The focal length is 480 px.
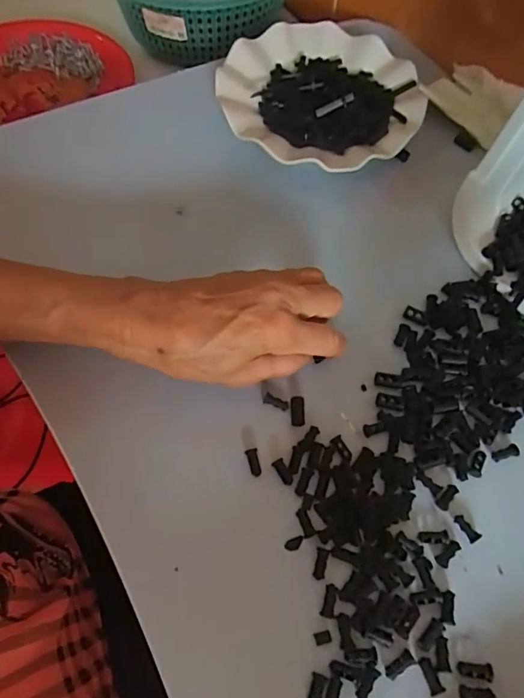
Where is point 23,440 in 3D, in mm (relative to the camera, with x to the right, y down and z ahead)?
(-277, 107, 558)

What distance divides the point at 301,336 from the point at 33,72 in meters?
0.528

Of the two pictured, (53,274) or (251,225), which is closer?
(53,274)

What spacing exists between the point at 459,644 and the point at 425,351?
0.175 m

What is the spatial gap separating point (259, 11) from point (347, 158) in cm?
25.7

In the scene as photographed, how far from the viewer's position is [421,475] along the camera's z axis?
295mm

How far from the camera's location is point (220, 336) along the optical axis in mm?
264

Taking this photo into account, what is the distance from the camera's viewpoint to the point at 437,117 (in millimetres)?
425

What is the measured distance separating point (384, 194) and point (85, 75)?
41.7 centimetres

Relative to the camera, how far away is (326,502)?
11.28 inches

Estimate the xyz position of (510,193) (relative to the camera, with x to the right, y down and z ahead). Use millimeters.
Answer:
(189, -119, 366)

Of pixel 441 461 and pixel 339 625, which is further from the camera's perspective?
pixel 441 461

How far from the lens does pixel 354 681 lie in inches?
9.61

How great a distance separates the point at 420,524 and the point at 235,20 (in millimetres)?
529

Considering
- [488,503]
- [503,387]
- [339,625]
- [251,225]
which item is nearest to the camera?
[339,625]

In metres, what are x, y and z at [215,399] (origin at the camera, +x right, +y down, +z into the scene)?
(-0.030, 0.033, 0.309)

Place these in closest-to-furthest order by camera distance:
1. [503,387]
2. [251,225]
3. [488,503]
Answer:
[488,503] < [503,387] < [251,225]

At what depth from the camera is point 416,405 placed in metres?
0.315

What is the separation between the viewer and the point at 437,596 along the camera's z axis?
0.865 ft

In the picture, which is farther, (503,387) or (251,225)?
(251,225)

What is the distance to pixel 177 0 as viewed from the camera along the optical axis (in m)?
0.486

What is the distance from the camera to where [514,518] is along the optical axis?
0.286 meters

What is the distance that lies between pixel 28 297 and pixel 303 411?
17.9 centimetres
